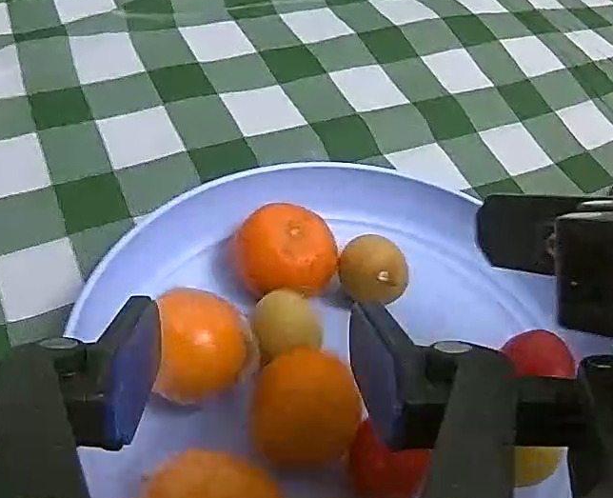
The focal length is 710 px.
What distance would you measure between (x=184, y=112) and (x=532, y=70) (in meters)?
0.21

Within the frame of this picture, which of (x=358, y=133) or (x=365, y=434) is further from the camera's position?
(x=358, y=133)

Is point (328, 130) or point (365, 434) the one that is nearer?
point (365, 434)

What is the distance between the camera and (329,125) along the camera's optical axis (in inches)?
12.99

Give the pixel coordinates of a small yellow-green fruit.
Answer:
(286,322)

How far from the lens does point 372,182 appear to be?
11.20 inches

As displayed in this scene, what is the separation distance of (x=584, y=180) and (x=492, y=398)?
0.949 feet

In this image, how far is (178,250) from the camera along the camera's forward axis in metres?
0.26

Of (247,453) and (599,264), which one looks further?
(247,453)

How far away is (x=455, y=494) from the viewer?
69 mm

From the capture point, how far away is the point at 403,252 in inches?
11.17

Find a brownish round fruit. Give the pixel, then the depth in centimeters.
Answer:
(374, 267), 25.3 centimeters

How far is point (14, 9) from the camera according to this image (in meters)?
0.34

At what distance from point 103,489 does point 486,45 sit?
324 mm

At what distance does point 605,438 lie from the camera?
7.8cm

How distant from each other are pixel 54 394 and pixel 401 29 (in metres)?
0.34

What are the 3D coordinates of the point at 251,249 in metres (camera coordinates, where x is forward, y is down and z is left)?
(0.249, 0.000, 0.019)

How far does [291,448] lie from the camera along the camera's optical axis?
8.17 inches

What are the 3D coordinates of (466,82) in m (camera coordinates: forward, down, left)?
(0.375, -0.090, -0.089)

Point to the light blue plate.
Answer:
[463, 213]

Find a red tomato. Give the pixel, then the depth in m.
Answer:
[541,352], 0.237 m
